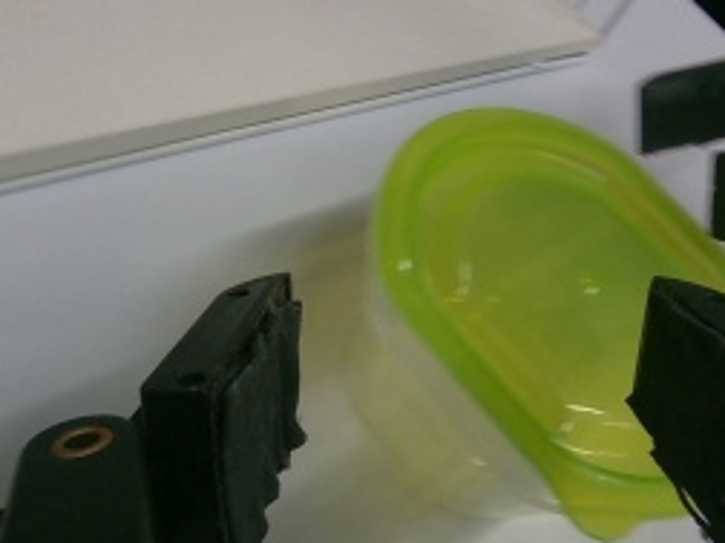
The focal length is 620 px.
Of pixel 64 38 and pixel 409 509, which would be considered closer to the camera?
pixel 409 509

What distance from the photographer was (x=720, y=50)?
1.382ft

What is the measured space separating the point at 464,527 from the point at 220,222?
108 mm

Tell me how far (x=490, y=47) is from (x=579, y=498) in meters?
0.230

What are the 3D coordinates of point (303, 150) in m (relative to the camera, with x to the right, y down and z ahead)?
(-0.019, -0.041, 0.215)

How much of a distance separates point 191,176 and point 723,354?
0.156 metres

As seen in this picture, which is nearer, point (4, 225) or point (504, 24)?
point (4, 225)

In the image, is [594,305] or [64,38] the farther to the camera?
[64,38]

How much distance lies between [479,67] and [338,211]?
0.112 metres

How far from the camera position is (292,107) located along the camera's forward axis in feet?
0.692

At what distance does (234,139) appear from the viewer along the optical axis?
0.669 ft

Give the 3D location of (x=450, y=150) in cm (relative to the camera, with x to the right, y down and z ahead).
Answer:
(1.9, -2.6, 13.4)

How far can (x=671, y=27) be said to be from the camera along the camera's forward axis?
413 mm

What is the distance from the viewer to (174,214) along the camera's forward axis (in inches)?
7.11

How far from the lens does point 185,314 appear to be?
0.163 meters

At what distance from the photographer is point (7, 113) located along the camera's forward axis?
162 mm

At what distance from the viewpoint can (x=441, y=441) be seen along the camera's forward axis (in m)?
0.165

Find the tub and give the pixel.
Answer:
(522, 303)
